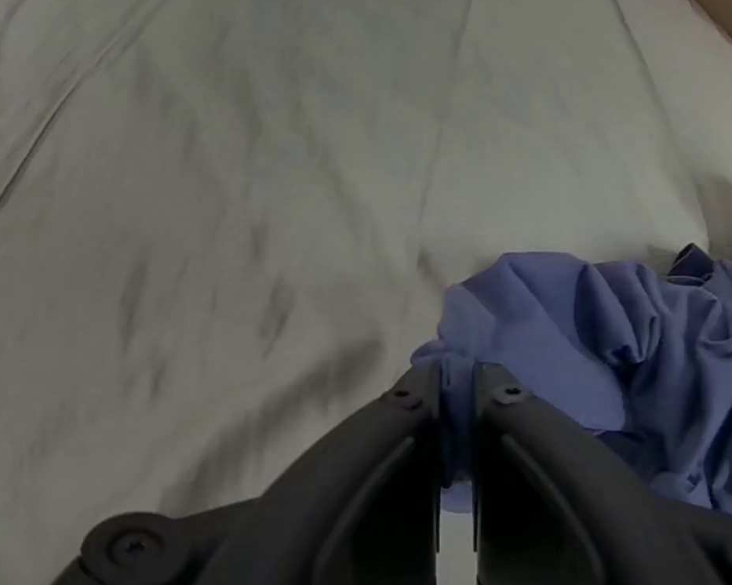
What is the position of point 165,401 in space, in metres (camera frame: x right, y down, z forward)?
(-0.090, 0.052, 0.190)

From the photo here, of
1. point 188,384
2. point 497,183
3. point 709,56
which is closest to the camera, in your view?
point 188,384

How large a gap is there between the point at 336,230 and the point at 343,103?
0.105m

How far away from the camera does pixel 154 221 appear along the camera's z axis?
0.748ft

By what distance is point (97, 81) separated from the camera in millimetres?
267

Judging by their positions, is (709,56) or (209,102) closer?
(209,102)

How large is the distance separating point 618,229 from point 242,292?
9.38 inches

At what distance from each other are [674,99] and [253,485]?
503mm

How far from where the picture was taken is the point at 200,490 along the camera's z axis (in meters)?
0.176

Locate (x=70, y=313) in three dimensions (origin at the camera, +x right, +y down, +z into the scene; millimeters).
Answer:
(-149, 19, 199)

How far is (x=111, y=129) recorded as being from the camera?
0.250 metres

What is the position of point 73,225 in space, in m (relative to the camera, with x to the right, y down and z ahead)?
(-0.165, -0.027, 0.219)

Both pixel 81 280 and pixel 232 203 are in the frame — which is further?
pixel 232 203

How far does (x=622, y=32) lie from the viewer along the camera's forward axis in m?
0.421

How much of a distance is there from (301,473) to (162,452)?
137mm

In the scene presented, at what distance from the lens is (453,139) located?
11.14 inches

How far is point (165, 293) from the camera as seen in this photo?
21.2 centimetres

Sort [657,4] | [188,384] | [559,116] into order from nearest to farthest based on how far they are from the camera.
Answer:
[188,384], [559,116], [657,4]

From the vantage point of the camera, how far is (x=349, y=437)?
8.5 cm

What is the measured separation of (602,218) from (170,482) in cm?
29.1

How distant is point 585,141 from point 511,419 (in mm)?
298

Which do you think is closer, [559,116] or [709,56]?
[559,116]

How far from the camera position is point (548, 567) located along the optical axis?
0.217 ft
